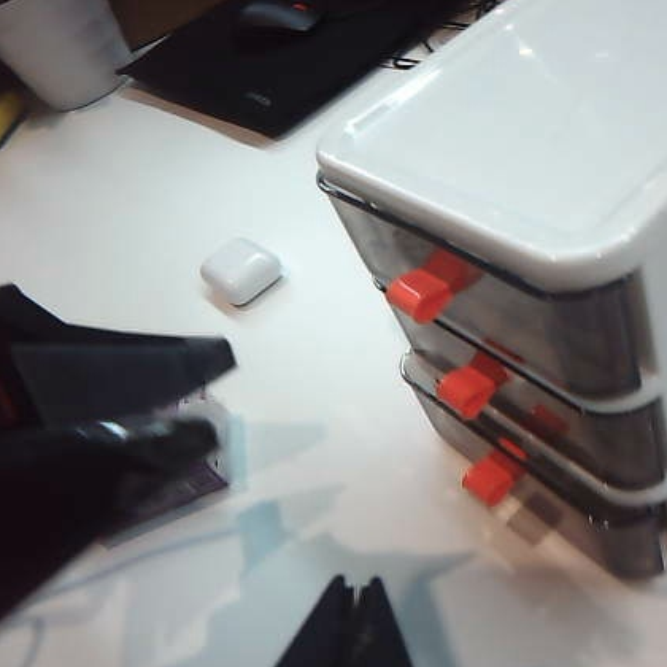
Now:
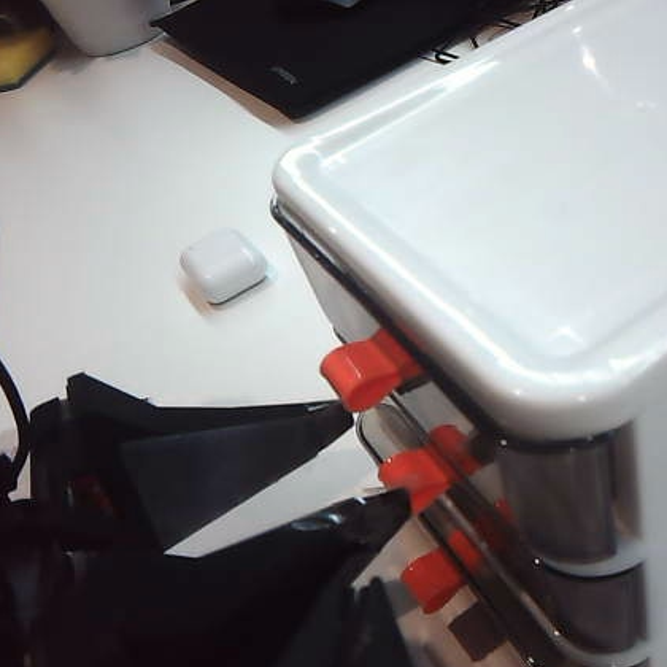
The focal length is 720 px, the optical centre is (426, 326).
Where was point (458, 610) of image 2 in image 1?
[512, 510]
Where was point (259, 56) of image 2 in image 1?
[230, 86]
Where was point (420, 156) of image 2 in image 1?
[432, 121]
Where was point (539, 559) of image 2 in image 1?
[582, 407]
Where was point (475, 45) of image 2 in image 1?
[430, 49]
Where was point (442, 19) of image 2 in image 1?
[393, 30]
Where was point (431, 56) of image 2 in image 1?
[389, 63]
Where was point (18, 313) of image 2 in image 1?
hidden
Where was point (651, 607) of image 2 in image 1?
out of view
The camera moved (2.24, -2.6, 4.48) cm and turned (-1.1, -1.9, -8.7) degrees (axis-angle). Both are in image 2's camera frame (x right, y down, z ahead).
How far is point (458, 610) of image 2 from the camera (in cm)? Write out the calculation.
In image 1: (512, 510)
Lens distortion: small
Corrected for the turn = (512, 510) rotated by (1.1, 1.9, 8.7) degrees = (508, 509)
Parallax in y = 509 - 610 = -101 px
Pixels from centre = 509 - 326 = 183 px
Depth = (focal length * move down - pixels from centre * move ahead) / parallax = (720 * (-2.6) - 183 * 4.48) / (-101) = (-1872 - 819.84) / (-101) = -2691.84 / (-101) = 26.7 cm
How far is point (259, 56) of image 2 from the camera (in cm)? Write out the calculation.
In image 1: (230, 86)
Lens distortion: small
Corrected for the turn = (230, 86) rotated by (1.1, 1.9, 8.7) degrees = (293, 47)
Parallax in x = 293 - 259 = 34 px
Pixels from centre = 293 - 426 = -133 px
Depth = (focal length * move right - pixels from centre * move ahead) / parallax = (720 * 2.24 - (-133) * 4.48) / 34 = (1612.8 - (-595.84)) / 34 = 2208.64 / 34 = 65.0 cm
